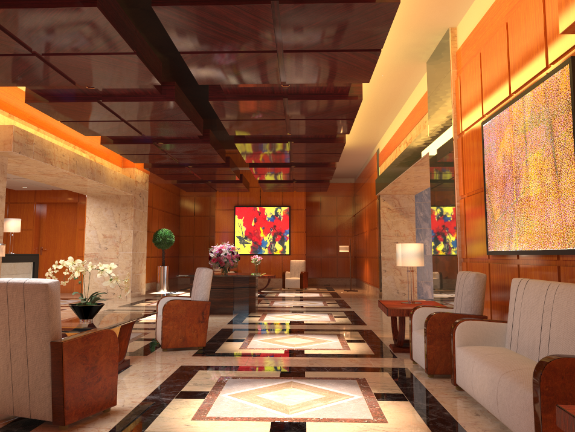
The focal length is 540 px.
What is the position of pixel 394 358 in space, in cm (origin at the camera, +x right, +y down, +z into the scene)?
(118, 156, 596)

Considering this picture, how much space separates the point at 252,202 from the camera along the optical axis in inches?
752

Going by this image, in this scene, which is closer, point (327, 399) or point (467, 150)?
point (327, 399)

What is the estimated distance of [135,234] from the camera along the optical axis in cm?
1462

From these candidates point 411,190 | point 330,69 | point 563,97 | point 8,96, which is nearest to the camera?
point 563,97

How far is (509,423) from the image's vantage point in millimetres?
3314

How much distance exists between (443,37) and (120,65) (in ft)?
14.4

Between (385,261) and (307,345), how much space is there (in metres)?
7.74

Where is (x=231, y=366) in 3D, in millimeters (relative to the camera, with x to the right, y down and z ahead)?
(-576, 1527, 5514)

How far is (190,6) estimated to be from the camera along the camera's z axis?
4.60m

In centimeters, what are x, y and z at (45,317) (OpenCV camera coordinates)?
(-156, 65, 346)

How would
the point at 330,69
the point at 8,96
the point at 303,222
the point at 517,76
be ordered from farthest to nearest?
the point at 303,222 > the point at 8,96 > the point at 330,69 > the point at 517,76

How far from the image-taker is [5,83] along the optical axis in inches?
263

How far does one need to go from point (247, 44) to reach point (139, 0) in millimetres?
1820

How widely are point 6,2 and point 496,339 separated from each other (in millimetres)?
5134

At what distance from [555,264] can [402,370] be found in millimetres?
1798

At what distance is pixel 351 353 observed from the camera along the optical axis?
625 centimetres

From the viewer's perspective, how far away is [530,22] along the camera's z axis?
4.75m

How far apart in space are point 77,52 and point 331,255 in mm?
16250

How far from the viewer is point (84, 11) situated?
4.69 meters

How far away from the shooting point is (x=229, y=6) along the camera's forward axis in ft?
15.1

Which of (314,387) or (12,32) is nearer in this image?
(314,387)

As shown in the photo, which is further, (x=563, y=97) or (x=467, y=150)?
(x=467, y=150)
